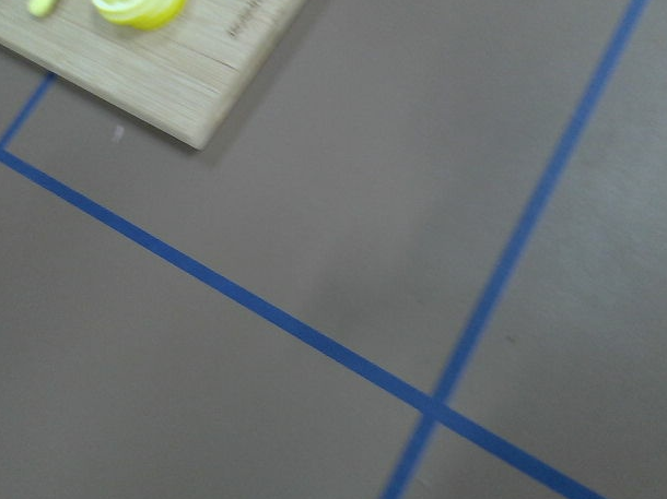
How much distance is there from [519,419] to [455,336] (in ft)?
0.18

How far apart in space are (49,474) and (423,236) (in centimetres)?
28.4

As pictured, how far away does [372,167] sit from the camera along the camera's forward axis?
34.6 cm

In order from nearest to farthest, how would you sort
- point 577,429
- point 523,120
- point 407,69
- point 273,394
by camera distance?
point 577,429
point 273,394
point 523,120
point 407,69

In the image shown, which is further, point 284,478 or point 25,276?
point 25,276

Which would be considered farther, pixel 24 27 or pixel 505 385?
pixel 24 27

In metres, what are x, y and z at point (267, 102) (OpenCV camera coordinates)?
(-0.050, -0.111, 0.378)

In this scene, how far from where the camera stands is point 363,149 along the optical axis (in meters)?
0.35

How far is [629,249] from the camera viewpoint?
299mm

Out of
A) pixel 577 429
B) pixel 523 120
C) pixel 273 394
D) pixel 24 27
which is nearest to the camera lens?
pixel 577 429

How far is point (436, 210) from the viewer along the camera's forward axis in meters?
0.33

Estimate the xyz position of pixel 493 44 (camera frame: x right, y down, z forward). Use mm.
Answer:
(113, -145, 358)

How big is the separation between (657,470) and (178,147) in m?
0.36

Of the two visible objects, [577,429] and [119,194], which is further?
[119,194]

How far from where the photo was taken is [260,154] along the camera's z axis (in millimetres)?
366

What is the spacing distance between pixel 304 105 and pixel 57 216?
0.676 feet

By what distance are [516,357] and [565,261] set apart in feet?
0.21

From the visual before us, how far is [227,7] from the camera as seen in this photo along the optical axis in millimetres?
396

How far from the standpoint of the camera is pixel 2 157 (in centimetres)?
41.1

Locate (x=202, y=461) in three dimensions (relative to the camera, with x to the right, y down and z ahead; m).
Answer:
(-0.079, 0.129, 0.306)

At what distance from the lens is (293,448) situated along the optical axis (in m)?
0.30

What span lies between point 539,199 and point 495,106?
7.3 cm

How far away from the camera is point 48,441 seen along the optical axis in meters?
0.33
